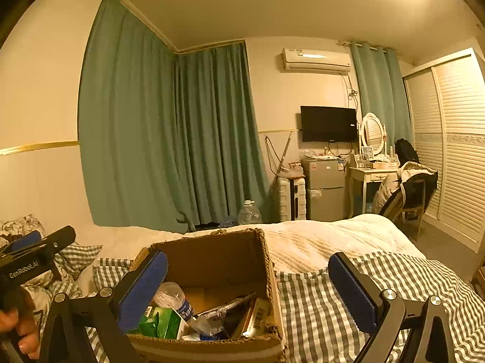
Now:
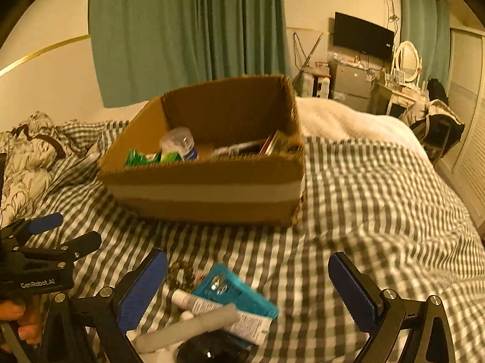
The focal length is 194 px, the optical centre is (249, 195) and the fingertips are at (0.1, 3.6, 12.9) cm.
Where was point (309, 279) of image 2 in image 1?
out of view
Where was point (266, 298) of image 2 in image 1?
out of view
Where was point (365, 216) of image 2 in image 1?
[346, 342]
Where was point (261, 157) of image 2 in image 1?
[244, 340]
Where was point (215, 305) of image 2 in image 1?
out of view
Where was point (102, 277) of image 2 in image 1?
out of view
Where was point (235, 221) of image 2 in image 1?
out of view
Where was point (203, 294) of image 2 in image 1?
out of view
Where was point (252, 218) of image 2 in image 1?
out of view
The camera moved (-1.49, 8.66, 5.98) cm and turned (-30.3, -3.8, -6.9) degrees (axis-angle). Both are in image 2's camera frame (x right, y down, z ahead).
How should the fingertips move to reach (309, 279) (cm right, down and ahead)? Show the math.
Match in image 1: out of view, so can't triangulate
Depth ≈ 20.1 cm
Right of the camera ≈ 6.9 cm
Down from the camera ≈ 9.6 cm
From the fingertips = (right, down, depth) - fingertips = (6.9, 9.6, 20.1) - (0.1, 3.6, 12.9) = (6.8, 6.0, 7.2) cm
Would the fingertips close on that exact spot? no
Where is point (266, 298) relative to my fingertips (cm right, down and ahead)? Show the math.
Match in image 1: out of view, so can't triangulate
Depth ≈ 19.9 cm
Right of the camera ≈ 2.0 cm
Down from the camera ≈ 11.8 cm
From the fingertips = (right, down, depth) - fingertips = (2.0, 11.8, 19.9) - (0.1, 3.6, 12.9) = (1.9, 8.2, 7.0) cm
Would the fingertips close on that exact spot? no
